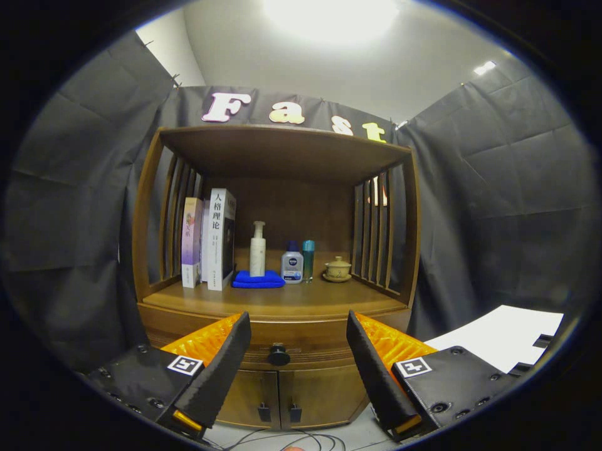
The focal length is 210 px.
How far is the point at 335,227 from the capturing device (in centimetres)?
71.2

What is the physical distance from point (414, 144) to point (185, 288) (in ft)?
5.679

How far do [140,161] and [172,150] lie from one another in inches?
24.60

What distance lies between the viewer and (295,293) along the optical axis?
45.9 cm

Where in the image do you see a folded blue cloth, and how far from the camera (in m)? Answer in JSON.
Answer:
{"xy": [258, 279], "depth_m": 0.491}

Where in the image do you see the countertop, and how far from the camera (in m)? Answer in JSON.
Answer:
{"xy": [288, 304], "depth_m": 0.381}

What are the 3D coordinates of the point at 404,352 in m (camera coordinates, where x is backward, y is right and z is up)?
(-0.075, 0.053, -0.074)

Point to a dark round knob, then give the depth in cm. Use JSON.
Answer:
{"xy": [278, 355], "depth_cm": 25.2}

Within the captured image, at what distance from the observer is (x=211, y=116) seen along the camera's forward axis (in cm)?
104.4

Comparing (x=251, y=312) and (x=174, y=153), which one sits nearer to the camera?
(x=251, y=312)

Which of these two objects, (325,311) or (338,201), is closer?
(325,311)

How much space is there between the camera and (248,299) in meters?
0.392

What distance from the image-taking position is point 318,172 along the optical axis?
606mm

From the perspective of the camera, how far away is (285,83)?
4.006 ft

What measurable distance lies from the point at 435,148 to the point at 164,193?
155.7cm

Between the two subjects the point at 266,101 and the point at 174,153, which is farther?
the point at 266,101

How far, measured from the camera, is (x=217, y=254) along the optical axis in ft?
1.423

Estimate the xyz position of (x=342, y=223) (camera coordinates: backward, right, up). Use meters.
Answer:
(-0.718, 0.148, 0.007)

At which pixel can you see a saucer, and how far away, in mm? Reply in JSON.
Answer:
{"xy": [337, 280], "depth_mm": 577}

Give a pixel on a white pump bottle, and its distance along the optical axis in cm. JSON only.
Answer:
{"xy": [258, 249], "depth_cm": 54.9}

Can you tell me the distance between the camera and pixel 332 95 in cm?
131.2

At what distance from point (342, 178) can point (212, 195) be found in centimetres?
40.3

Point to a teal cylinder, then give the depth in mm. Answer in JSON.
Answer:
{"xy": [308, 259], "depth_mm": 587}
